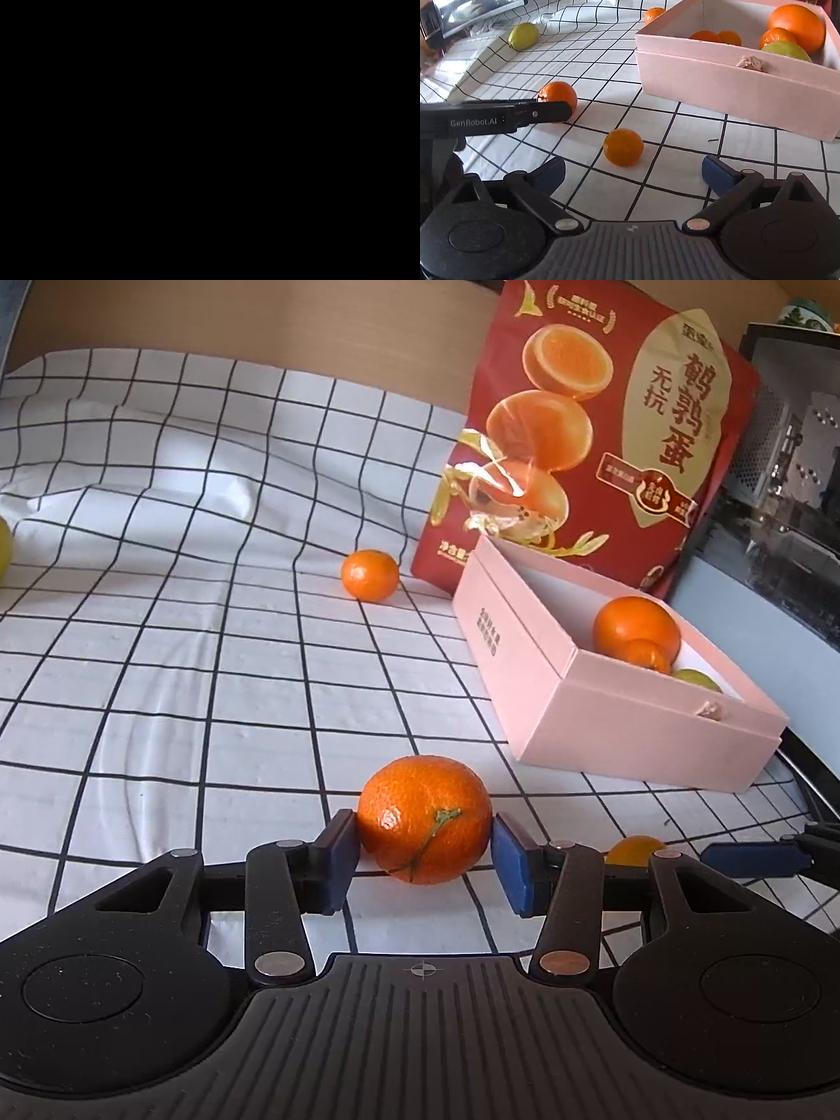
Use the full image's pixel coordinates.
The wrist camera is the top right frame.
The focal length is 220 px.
Query: Could you tell me the width of the little orange located at (623, 147)? I need it in cm.
Result: 3.0 centimetres
Query: Tell me how far into the scene the little orange located at (623, 147) sits, measured from the camera. I need it in cm.
Result: 15.8 centimetres
